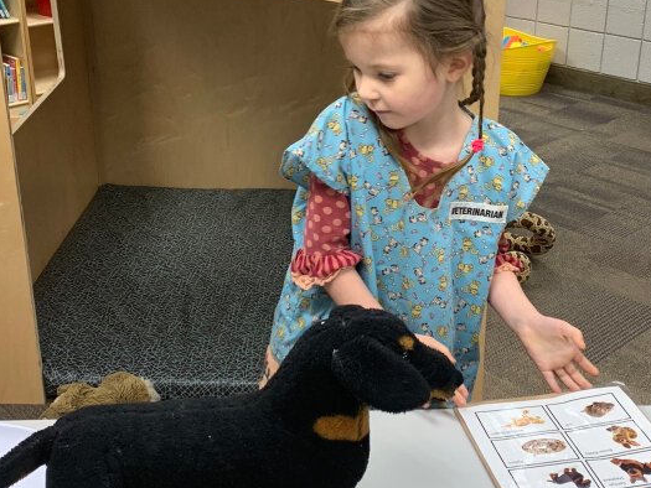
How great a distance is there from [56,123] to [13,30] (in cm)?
156

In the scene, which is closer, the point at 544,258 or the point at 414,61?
the point at 414,61

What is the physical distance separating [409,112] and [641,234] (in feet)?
6.70

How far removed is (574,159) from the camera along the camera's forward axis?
3508 millimetres

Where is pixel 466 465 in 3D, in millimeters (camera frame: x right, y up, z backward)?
(151, -236, -961)

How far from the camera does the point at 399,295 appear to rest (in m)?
1.20

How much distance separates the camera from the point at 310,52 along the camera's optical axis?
2698 millimetres

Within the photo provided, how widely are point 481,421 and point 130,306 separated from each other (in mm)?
1314

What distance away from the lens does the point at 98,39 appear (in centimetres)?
267

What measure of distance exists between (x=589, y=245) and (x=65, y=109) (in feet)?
5.21

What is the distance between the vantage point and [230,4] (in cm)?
262

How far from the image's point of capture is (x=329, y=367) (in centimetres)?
73

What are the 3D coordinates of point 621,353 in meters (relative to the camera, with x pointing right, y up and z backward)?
(0.72, -0.27, -2.19)

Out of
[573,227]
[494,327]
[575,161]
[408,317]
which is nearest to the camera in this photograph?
[408,317]

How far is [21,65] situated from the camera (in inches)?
146

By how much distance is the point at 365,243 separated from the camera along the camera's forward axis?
3.82 ft

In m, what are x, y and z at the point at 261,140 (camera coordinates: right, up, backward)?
(-0.20, 0.32, -2.78)

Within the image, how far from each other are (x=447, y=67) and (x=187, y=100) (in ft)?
5.81

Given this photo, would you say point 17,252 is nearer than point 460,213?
No

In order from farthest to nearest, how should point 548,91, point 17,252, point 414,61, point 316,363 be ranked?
point 548,91 > point 17,252 > point 414,61 > point 316,363

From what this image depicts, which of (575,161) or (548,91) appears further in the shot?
(548,91)

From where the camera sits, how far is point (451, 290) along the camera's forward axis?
3.90 ft

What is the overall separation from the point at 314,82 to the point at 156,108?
47 centimetres
